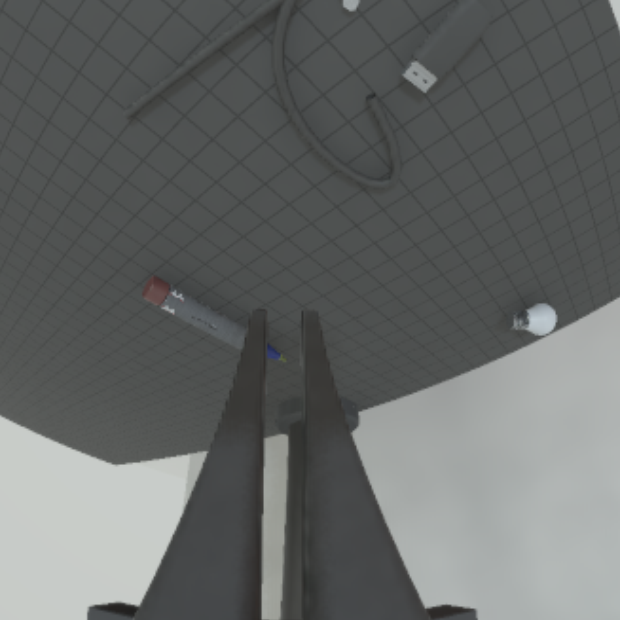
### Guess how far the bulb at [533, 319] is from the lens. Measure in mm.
275 mm

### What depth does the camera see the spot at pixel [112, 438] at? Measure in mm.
587 mm

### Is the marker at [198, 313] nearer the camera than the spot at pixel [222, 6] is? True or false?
false

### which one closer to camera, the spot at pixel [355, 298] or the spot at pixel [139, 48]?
the spot at pixel [139, 48]

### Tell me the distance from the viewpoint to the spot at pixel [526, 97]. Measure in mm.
155 mm

